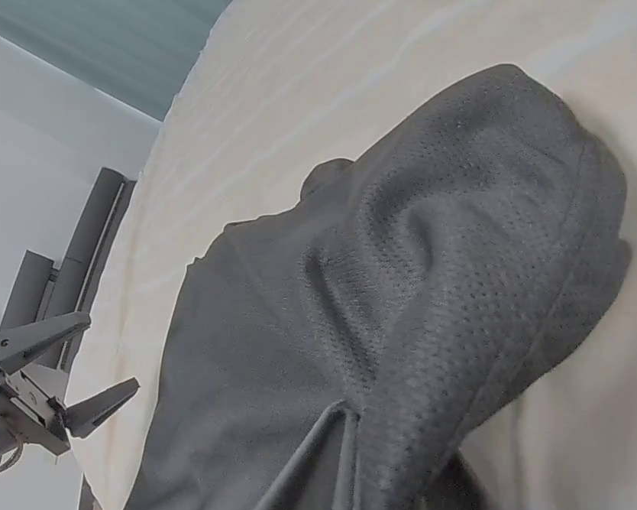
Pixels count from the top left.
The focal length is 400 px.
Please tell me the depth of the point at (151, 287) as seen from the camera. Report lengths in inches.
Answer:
The depth is 20.0 in.
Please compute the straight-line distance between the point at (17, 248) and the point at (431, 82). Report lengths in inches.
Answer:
Best guess: 102.5 in.
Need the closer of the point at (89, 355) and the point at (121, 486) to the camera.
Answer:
Pretty sure it's the point at (121, 486).
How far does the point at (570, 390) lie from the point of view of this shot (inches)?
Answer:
3.7 in, roughly.
